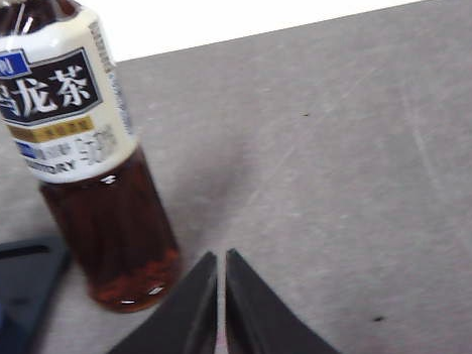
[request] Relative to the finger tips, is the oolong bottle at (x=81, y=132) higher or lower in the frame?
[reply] Higher
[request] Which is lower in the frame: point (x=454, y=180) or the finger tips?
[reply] The finger tips
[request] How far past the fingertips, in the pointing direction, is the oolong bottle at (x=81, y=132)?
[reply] Approx. 115 millimeters
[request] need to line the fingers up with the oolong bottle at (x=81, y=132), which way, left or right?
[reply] Left
